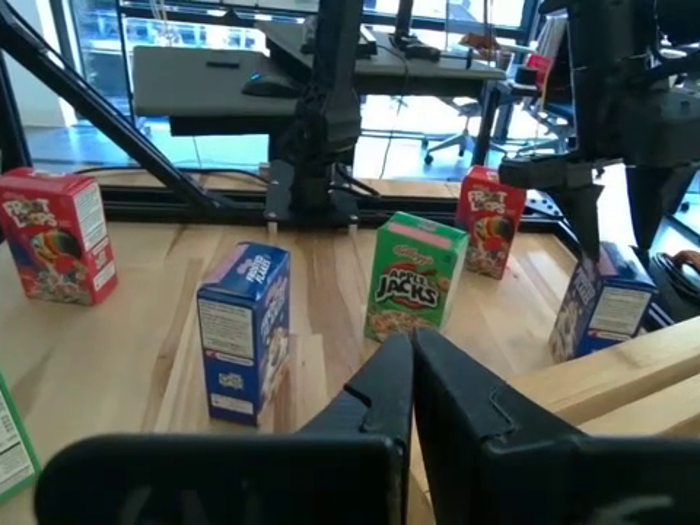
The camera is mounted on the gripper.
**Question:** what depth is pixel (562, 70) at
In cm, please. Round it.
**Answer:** 211 cm.

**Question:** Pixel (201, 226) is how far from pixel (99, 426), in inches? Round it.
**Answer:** 13 in.

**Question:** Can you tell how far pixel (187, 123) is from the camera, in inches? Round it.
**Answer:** 35 in.

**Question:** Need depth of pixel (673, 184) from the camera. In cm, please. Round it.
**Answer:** 35 cm.

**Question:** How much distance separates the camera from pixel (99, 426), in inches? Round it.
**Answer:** 14 in.

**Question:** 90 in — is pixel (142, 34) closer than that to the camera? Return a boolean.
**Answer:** False

